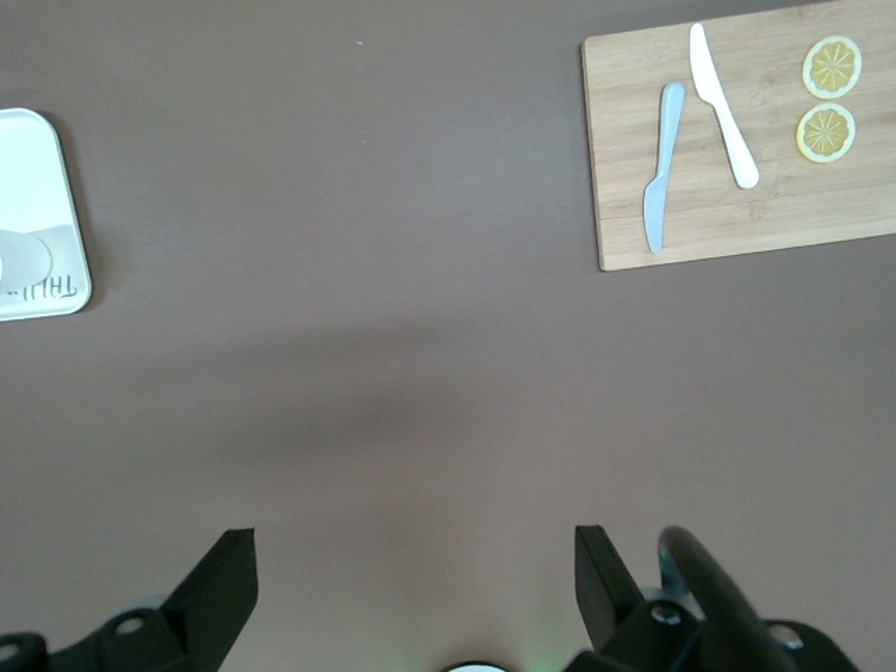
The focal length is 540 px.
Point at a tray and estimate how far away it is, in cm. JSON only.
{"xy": [34, 170], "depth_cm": 58.3}
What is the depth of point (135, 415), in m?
0.635
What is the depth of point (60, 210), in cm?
59.0
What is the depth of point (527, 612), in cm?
67.3
